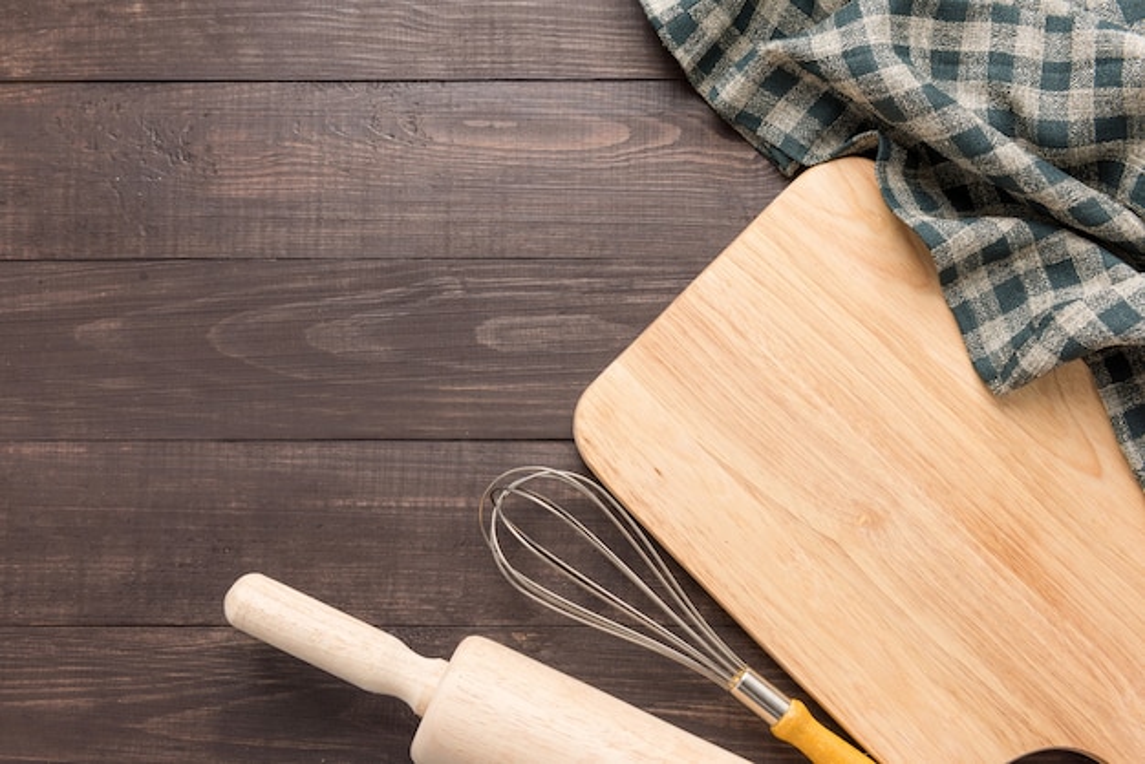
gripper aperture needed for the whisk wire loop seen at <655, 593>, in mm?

53 mm

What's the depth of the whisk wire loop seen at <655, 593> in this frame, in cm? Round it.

85 cm

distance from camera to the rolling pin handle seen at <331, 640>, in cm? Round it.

77 cm

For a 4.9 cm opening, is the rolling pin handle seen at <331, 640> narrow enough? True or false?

true

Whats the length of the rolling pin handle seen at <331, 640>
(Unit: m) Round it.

0.10 m

